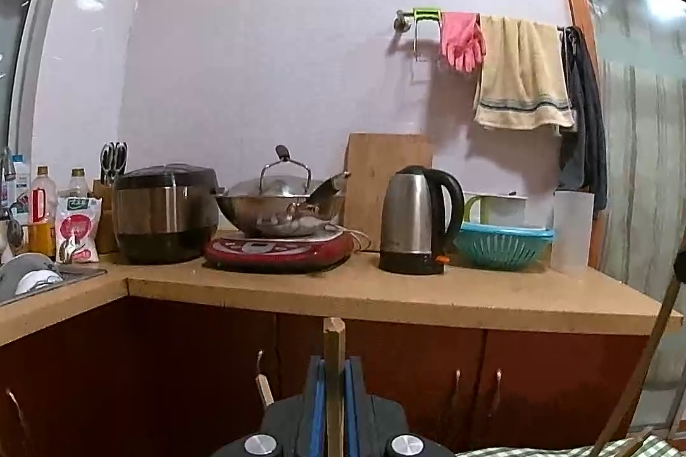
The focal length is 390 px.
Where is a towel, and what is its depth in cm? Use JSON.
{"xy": [519, 91], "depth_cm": 93.5}
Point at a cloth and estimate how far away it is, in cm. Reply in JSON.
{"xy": [583, 143], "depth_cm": 90.3}
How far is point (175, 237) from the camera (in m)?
0.88
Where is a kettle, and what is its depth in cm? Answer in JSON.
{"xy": [414, 234], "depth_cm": 81.3}
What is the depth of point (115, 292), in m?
0.71
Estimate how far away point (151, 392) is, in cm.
80.1
